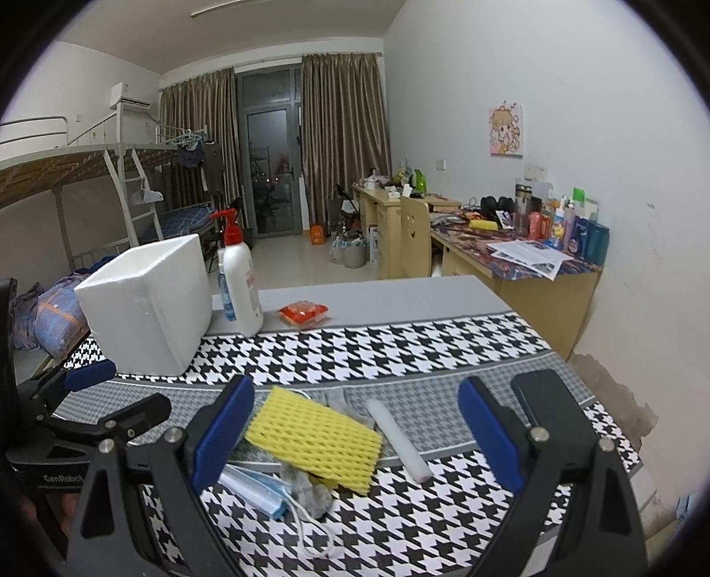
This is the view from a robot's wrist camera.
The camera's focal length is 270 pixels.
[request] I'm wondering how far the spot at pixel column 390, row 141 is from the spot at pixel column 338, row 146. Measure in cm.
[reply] Around 71.7cm.
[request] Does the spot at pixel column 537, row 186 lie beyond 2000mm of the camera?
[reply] No
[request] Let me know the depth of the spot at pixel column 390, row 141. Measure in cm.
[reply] The camera is 329.4cm from the spot at pixel column 390, row 141.
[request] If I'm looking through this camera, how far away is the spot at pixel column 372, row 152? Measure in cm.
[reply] 336.7cm or so.
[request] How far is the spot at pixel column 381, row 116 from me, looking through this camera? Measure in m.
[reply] Estimated at 3.140m.
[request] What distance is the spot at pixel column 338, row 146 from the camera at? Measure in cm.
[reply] Its depth is about 330.2cm.
